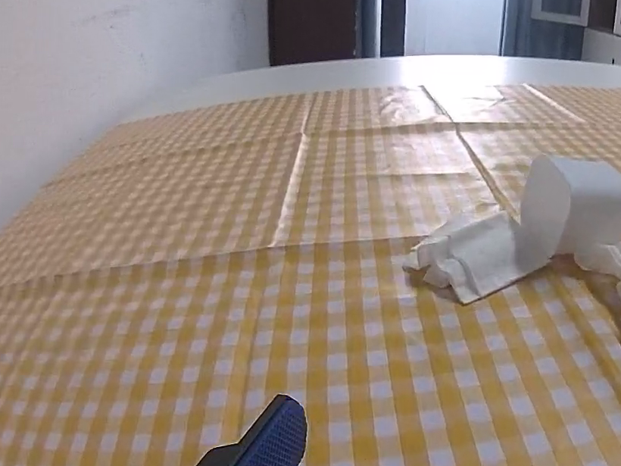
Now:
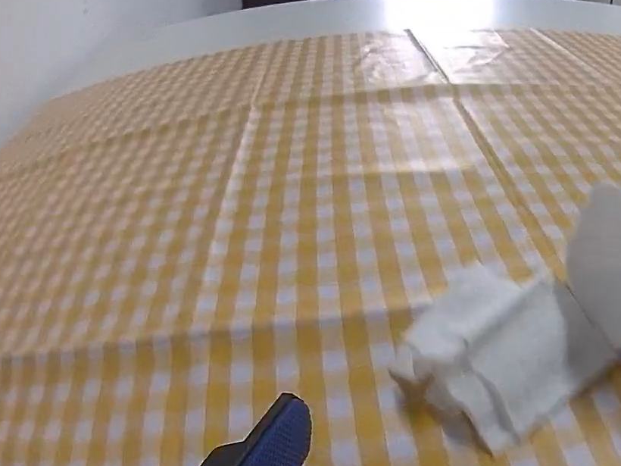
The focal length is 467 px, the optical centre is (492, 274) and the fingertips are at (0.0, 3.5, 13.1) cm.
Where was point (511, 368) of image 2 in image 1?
[478, 257]
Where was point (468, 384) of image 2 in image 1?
[450, 263]
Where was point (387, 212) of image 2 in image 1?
[405, 194]
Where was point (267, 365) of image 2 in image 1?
[323, 265]
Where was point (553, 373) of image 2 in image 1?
[505, 265]
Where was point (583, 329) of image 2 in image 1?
[527, 244]
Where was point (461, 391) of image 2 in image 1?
[446, 266]
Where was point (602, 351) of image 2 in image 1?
[540, 258]
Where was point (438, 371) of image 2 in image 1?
[431, 255]
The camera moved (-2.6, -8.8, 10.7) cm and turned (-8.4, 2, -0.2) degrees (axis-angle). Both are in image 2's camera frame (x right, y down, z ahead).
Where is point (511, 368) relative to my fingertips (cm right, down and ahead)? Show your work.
In image 1: (478, 257)
Lens distortion: small
Corrected for the turn = (478, 257) rotated by (8.4, -2, 0.2) degrees = (461, 187)
Disparity in y = 187 − 368 = -181 px
Pixels from centre = 187 − 274 = -87 px
Depth = (focal length × move down − pixels from centre × move ahead) ÷ disparity = (467 × (-8.8) − (-87) × 10.7) ÷ (-181) = (-4109.6 − (-930.9)) ÷ (-181) = -3178.7 ÷ (-181) = 17.6 cm
Right of the camera = (x − centre x) × depth ÷ focal length = (511 − 492) × 17.6 ÷ 467 = 0.7 cm
Down from the camera = (y − centre y) × depth ÷ focal length = (368 − 274) × 17.6 ÷ 467 = 3.5 cm
Offset = (right, down, depth) − fingertips = (0.7, 3.5, 17.6) − (0.0, 3.5, 13.1) = (0.7, 0.0, 4.5) cm
Between the fingers? no
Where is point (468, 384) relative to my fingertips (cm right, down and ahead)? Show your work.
In image 1: (450, 263)
Lens distortion: small
Corrected for the turn = (450, 263) rotated by (8.4, -2, 0.2) degrees = (433, 193)
Disparity in y = 193 − 384 = -191 px
Pixels from centre = 193 − 274 = -81 px
Depth = (focal length × move down − pixels from centre × move ahead) ÷ disparity = (467 × (-8.8) − (-81) × 10.7) ÷ (-191) = (-4109.6 − (-866.7)) ÷ (-191) = -3242.9 ÷ (-191) = 17.0 cm
Right of the camera = (x − centre x) × depth ÷ focal length = (468 − 492) × 17.0 ÷ 467 = -0.9 cm
Down from the camera = (y − centre y) × depth ÷ focal length = (384 − 274) × 17.0 ÷ 467 = 4.0 cm
Offset = (right, down, depth) − fingertips = (-0.9, 4.0, 17.0) − (0.0, 3.5, 13.1) = (-0.9, 0.5, 3.9) cm
Between the fingers? no
